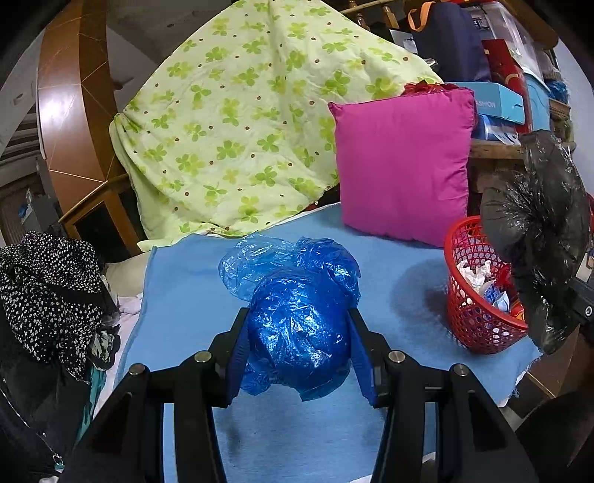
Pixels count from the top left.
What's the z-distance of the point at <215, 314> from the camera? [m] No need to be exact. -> 0.50 metres
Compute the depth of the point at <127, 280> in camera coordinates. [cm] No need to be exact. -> 70 centimetres
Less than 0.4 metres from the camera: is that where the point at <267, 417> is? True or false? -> true
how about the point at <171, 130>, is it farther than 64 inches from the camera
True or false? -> false
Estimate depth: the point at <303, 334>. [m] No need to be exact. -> 0.09 metres
